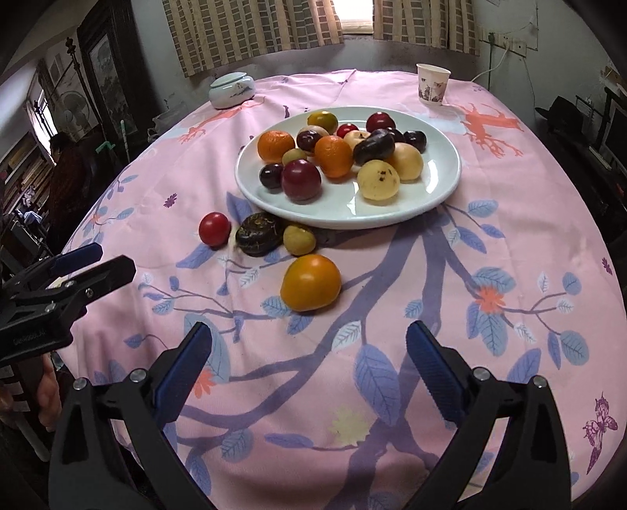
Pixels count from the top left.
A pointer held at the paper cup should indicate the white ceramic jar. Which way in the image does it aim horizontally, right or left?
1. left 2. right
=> 1. left
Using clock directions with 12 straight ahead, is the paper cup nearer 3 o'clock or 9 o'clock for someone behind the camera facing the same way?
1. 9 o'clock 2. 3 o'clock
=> 2. 3 o'clock
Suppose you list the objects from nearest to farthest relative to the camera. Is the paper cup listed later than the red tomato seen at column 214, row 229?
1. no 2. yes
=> 2. yes
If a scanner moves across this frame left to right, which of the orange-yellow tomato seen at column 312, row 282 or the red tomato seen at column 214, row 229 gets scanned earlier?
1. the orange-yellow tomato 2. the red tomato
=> 2. the red tomato
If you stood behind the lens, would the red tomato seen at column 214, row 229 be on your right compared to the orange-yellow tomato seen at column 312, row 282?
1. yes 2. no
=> 2. no
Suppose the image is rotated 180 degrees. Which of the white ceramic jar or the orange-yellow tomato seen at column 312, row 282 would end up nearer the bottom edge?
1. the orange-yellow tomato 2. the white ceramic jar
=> 2. the white ceramic jar
